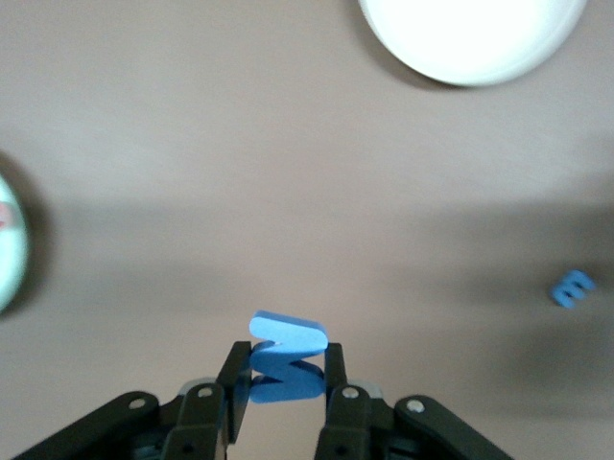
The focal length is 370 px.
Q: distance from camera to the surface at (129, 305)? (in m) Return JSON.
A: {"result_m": 0.388}
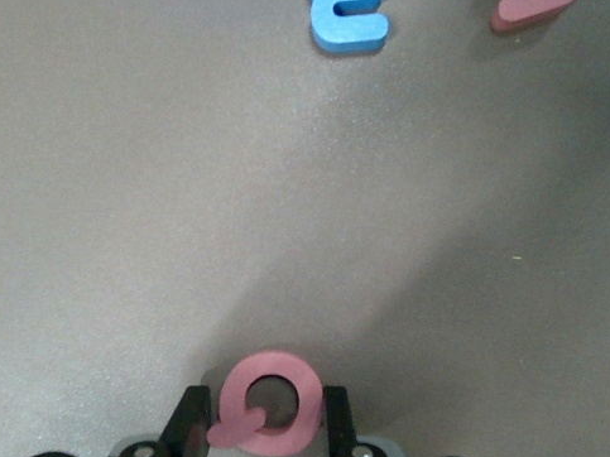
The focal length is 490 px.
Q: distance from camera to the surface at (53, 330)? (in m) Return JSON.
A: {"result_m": 0.160}
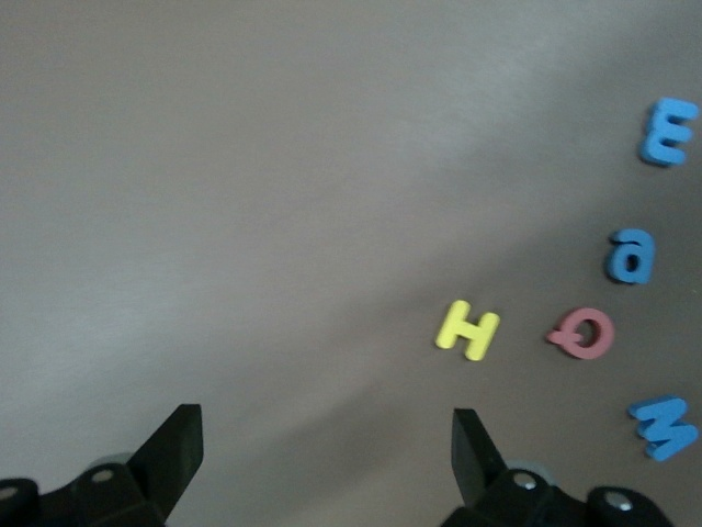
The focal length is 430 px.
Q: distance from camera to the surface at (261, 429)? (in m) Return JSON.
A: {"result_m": 0.274}
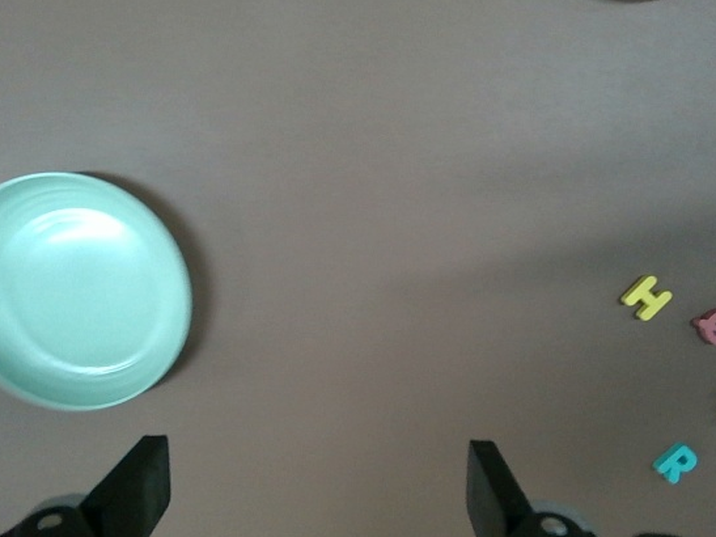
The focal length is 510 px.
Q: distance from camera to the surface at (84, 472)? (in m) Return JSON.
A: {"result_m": 0.466}
